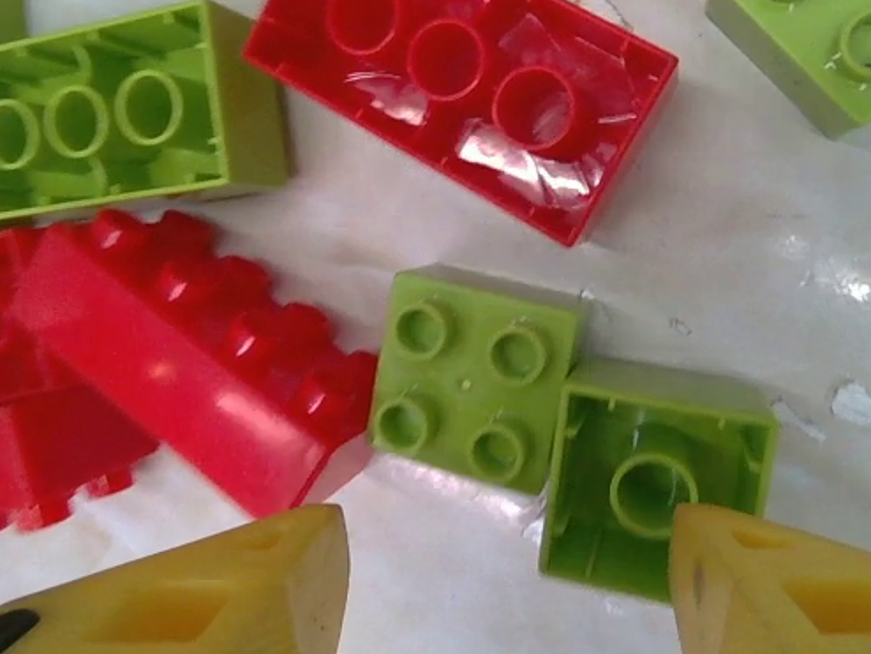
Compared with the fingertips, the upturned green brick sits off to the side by 2.4 centimeters right.
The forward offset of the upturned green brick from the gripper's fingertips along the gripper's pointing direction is 1.8 centimeters.
